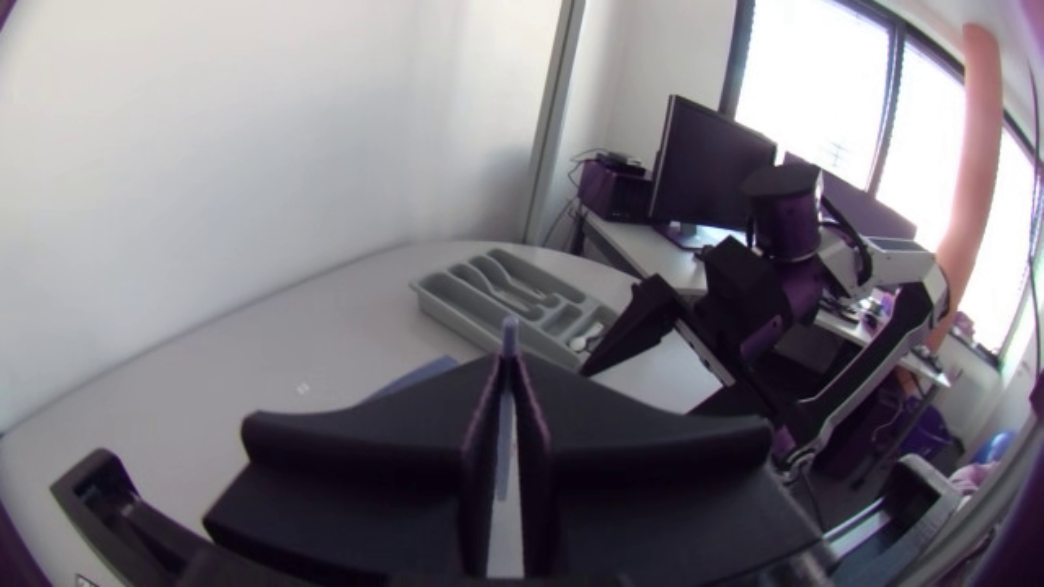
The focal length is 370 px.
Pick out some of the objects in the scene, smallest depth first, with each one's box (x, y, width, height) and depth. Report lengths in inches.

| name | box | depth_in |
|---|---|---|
| blue flat object | [362, 355, 96, 48] | 11.9 |
| gray cutlery tray | [409, 249, 209, 121] | 28.3 |
| black computer monitor | [649, 95, 127, 153] | 47.3 |
| white desk | [582, 214, 369, 174] | 48.5 |
| black box | [577, 160, 75, 63] | 55.0 |

